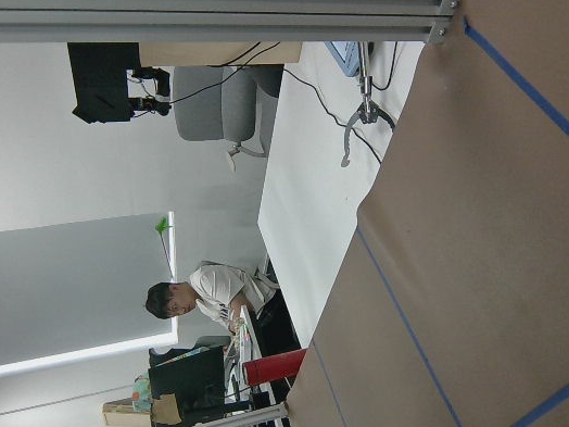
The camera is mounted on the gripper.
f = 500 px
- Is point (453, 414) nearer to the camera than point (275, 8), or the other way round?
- point (275, 8)
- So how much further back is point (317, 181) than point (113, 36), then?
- about 82 centimetres
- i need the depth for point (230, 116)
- about 268 centimetres
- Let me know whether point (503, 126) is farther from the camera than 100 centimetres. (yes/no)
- no
